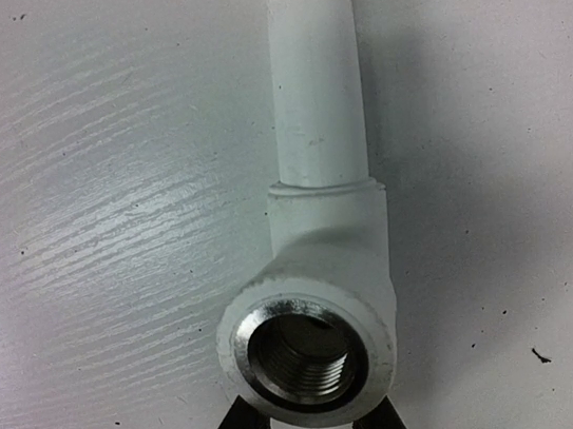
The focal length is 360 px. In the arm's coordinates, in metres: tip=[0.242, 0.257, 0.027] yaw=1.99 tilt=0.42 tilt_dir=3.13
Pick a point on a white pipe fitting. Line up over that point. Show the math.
White pipe fitting: pixel (306, 332)
Going straight down, the gripper lands at: (320, 383)
Gap right in the picture ≈ -0.005 m
Gap up in the picture ≈ 0.021 m
Picture right, in the arm's axes = (cos(yaw), sin(yaw)) = (cos(1.99), sin(1.99)) = (-0.407, 0.913)
Picture up, in the arm's axes = (-sin(yaw), cos(yaw)) = (-0.913, -0.407)
Move = gap right × picture right + gap up × picture up = -0.005 × (-0.407, 0.913) + 0.021 × (-0.913, -0.407) = (-0.017, -0.013) m
New position = tip + move = (0.242, 0.257) + (-0.017, -0.013) = (0.225, 0.244) m
Length of the move = √((-0.017)² + (-0.013)²) = 0.021 m
Lined up before the move (within 0.02 m)? 0.021 ≥ 0.02, so no
